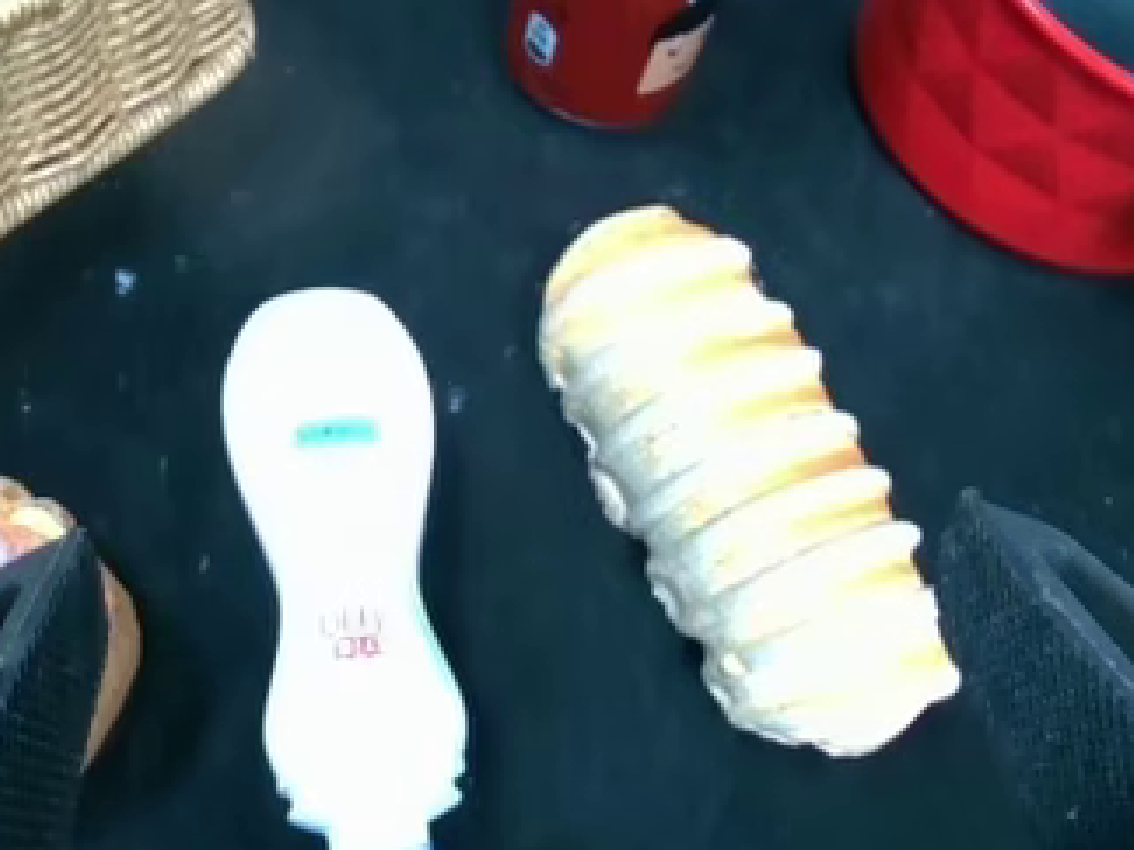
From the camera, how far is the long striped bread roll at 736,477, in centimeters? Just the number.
26.1

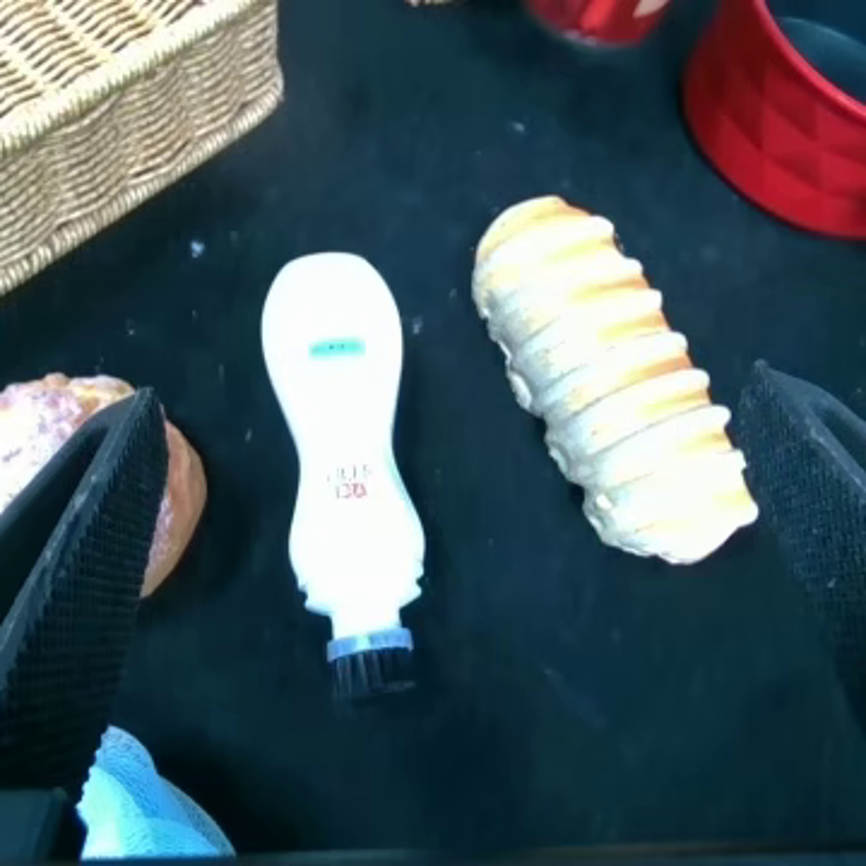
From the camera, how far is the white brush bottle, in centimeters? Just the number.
26.1

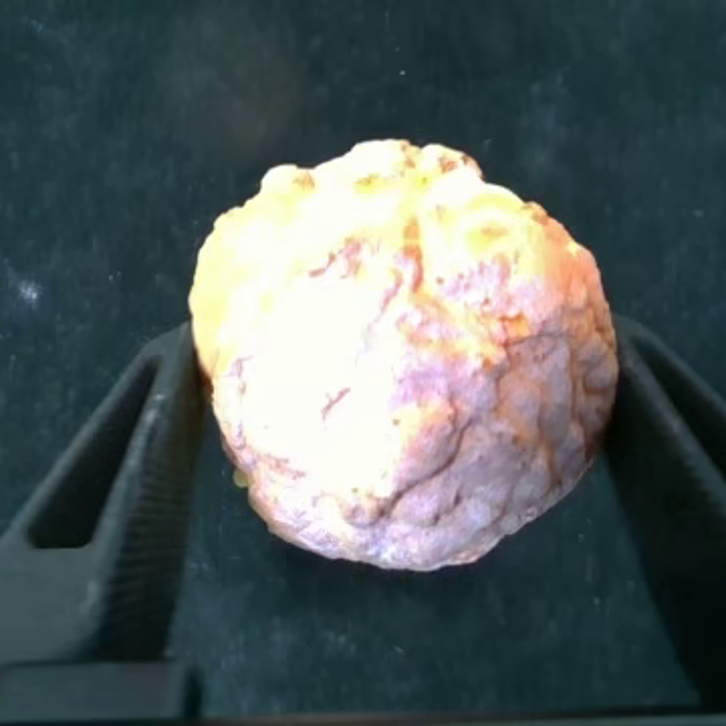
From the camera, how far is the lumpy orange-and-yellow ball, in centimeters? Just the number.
8.8

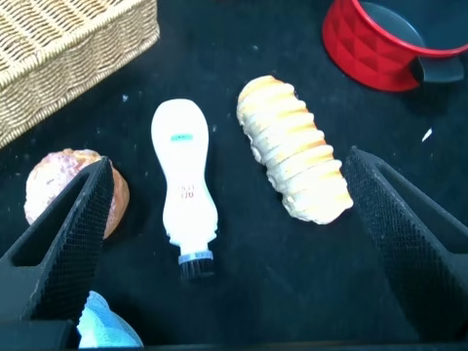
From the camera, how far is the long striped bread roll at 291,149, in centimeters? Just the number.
26.7

